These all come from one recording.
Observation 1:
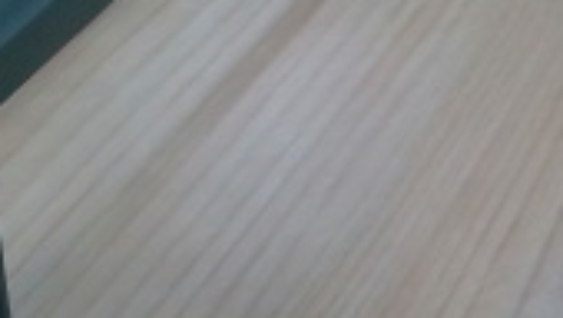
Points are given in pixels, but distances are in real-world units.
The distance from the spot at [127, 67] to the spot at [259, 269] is 58 millimeters.
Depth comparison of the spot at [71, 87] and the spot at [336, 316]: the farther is the spot at [71, 87].
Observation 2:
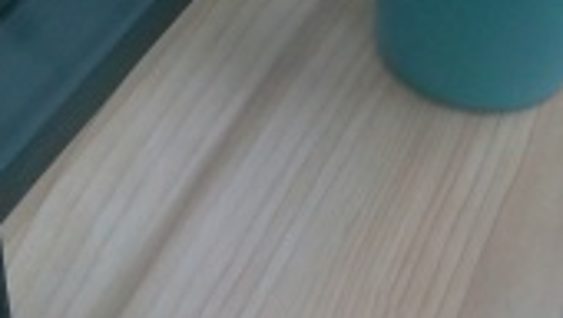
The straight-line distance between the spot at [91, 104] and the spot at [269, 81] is 50 millimeters.
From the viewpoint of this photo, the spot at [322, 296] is 167 millimeters away.
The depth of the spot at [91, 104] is 196 millimeters.
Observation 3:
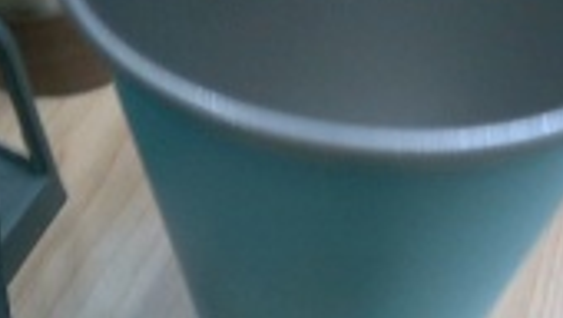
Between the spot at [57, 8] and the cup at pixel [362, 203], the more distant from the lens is the spot at [57, 8].
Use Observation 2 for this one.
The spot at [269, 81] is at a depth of 207 millimeters.
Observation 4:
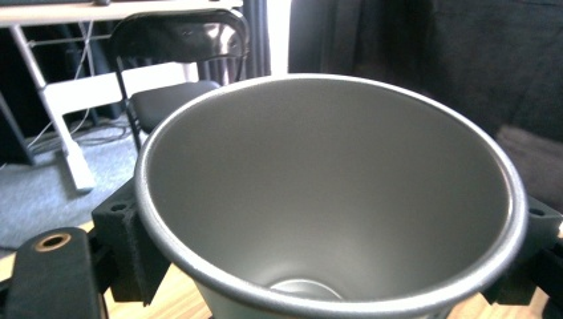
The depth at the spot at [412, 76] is 1225 millimeters.
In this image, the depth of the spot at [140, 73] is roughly 1580 millimeters.
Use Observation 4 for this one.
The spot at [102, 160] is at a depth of 1586 millimeters.
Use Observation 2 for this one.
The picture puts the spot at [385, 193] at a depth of 184 millimeters.
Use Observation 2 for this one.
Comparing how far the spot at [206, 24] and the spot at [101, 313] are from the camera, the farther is the spot at [206, 24].
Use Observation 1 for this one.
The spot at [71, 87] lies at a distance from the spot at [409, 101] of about 75 millimeters.
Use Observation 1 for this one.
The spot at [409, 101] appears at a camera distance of 157 millimeters.
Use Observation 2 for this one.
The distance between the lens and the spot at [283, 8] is 225 millimeters.
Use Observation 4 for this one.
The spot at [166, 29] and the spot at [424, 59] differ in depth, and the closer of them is the spot at [166, 29].
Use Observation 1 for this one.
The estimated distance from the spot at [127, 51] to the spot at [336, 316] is 78 millimeters.
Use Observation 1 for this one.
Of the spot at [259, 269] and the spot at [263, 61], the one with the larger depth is the spot at [263, 61].
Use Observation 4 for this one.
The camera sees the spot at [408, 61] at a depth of 1220 millimeters.
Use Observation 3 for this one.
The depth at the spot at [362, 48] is 157 millimeters.
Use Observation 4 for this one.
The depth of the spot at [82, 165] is 1499 millimeters.
